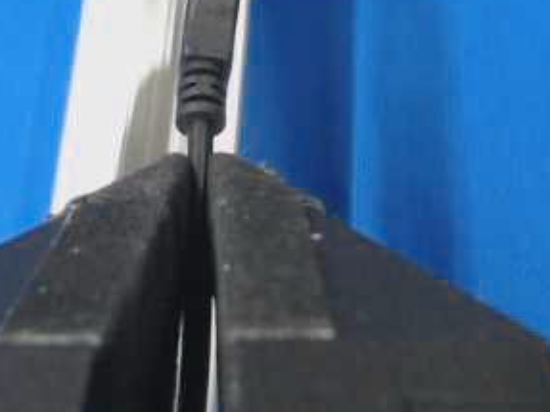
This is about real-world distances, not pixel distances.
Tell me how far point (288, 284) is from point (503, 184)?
0.410ft

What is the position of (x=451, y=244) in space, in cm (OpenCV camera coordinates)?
(3.0, 0.6, 21.3)

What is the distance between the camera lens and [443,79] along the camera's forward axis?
0.227m

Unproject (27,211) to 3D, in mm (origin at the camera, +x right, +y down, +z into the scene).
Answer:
(-42, 1, 212)

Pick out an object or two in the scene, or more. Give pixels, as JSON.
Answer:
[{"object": "wire", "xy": [211, 33]}]

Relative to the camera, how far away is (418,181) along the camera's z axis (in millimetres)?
218

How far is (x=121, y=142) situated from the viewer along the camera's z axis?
0.195 m

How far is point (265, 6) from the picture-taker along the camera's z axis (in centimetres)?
23.3

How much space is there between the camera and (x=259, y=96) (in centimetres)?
22.6

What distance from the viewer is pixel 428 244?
0.213 metres

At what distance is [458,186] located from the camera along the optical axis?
0.217 m

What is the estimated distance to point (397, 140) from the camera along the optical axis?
0.726 feet
